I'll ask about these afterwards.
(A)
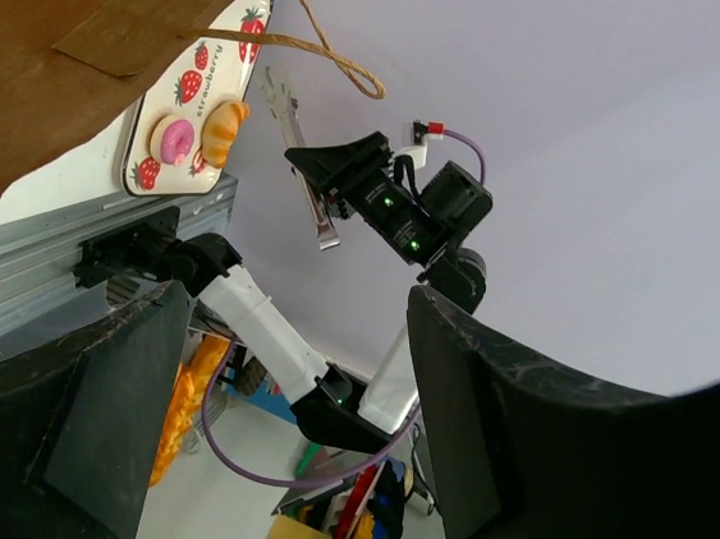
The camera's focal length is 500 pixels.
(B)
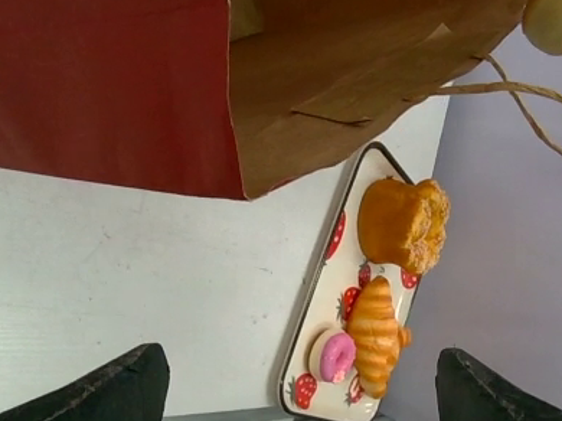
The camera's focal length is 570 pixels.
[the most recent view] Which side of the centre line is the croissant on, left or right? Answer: right
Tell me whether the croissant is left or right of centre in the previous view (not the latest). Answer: left
